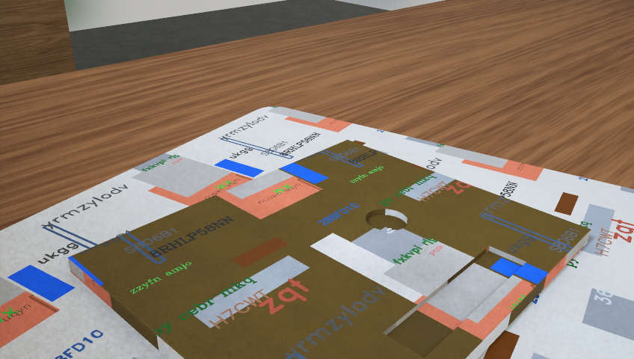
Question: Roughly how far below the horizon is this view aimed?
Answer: 27°

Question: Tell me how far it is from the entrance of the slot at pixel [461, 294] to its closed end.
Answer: 3 mm

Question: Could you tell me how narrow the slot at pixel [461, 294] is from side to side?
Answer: 21 mm

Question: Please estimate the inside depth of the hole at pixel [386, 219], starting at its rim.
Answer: 4 mm

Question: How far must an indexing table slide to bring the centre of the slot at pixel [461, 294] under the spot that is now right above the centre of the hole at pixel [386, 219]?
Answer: 72 mm

